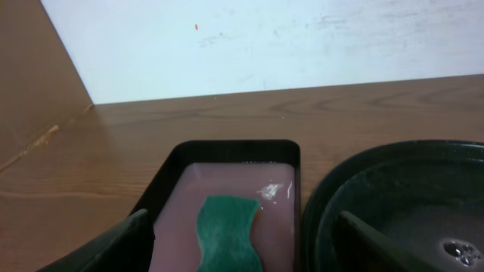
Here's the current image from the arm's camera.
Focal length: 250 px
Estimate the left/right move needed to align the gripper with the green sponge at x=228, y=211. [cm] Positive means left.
1.7
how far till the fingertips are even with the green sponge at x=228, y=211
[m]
0.135
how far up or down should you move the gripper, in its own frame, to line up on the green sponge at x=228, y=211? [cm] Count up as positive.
-12.1
